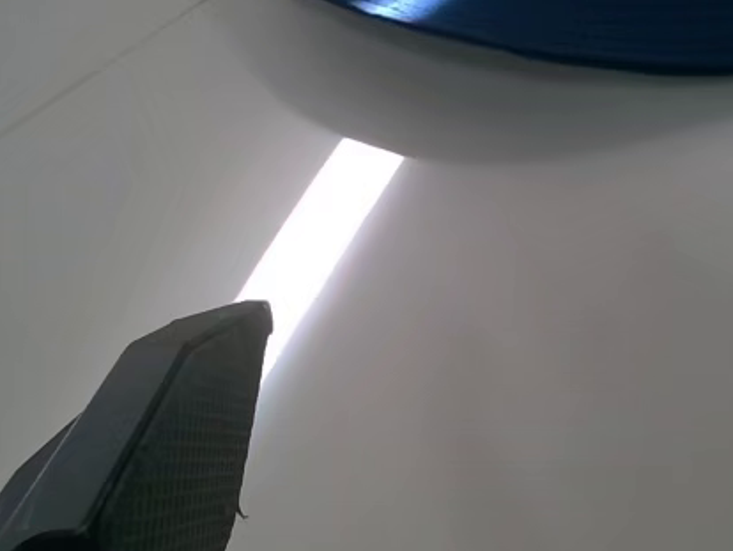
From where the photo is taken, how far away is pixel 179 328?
8.5 centimetres

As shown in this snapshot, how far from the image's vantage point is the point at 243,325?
93 mm

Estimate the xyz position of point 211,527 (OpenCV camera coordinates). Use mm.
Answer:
(-17, 28, 81)

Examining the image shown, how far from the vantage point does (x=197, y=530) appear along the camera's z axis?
0.252 feet

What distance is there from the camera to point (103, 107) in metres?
0.287

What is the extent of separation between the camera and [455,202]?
7.72 inches

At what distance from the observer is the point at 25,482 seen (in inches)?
2.59

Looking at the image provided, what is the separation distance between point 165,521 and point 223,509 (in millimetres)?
16

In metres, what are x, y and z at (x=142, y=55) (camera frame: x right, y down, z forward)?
(-0.089, -0.089, 0.291)

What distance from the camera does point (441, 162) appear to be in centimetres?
20.5

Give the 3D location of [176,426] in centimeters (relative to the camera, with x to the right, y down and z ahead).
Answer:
(-1.9, 1.5, 7.2)

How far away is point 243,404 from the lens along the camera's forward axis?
0.093 m

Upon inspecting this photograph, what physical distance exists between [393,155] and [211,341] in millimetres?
141

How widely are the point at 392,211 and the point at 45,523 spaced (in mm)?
152

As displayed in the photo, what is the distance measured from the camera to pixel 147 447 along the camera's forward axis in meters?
0.067
